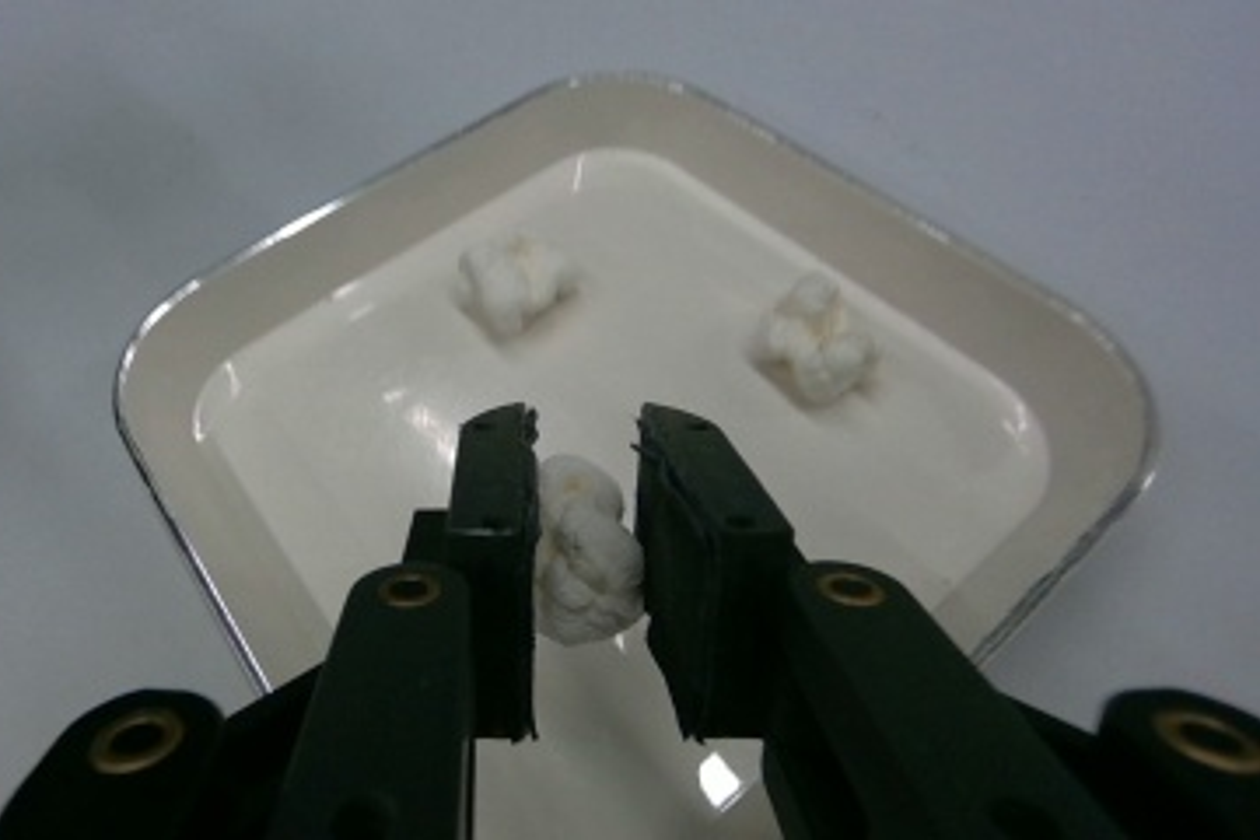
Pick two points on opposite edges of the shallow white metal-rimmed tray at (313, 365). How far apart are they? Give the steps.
True size ≈ 18.4 cm
Opposite edges: (116, 395), (1120, 350)
Size in pixels = √((1120 − 116)² + (395 − 350)²) = 1005 px
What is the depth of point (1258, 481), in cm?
13.5
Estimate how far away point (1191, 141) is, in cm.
18.4
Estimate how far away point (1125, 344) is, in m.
0.15
